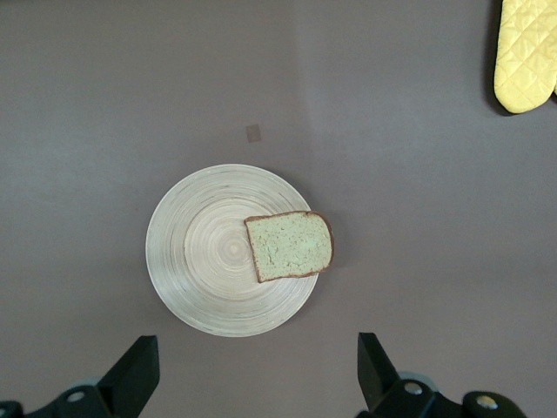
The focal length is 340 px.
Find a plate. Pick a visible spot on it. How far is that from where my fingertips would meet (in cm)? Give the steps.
Where the fingertips would meet: pixel (260, 340), depth ≈ 16.4 cm
Plate: pixel (197, 252), depth ≈ 60.5 cm
Forward = object depth - fingertip depth = 60.5 - 16.4 = 44.1 cm
Right of the fingertips ≈ -13.9 cm
Down from the fingertips ≈ 0.8 cm
Total distance = sqrt(forward^2 + right^2 + down^2) = sqrt(44.1^2 + (-13.9)^2 + 0.8^2) = 46.2 cm
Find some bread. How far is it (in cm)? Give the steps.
Location: (291, 243)
Opposite edges: (252, 250), (332, 239)
Size in the image = sqrt((332 - 252)^2 + (250 - 239)^2) = 81 px
Actual size ≈ 14.1 cm
Distance = focal length * actual size / size in the image = 340 * 14.1 / 81 = 59.2 cm
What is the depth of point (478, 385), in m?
0.63
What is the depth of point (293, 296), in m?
0.58
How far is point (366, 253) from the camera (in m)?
0.61
